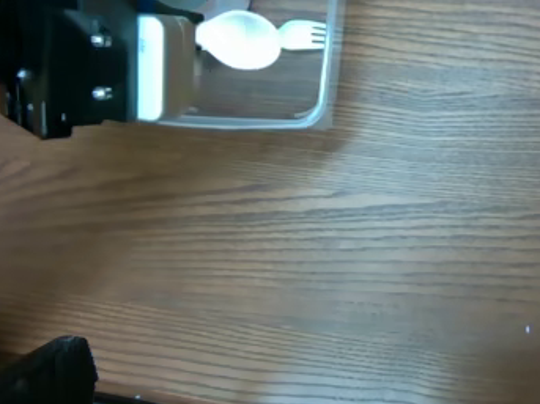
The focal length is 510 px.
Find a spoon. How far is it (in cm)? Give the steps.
Pixel: (240, 35)
Edges: (238, 10), (238, 68)
Span in pixels = 68 − 10 = 58 px
True span ≈ 3.4 cm
Depth = focal length × true span ÷ span in pixels = 510 × 3.4 ÷ 58 = 29.9 cm
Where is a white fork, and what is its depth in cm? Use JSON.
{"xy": [303, 33], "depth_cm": 42.5}
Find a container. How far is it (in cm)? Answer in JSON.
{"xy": [281, 96], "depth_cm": 44.4}
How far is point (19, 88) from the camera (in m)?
0.245
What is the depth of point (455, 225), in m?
0.411
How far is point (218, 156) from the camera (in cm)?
45.3
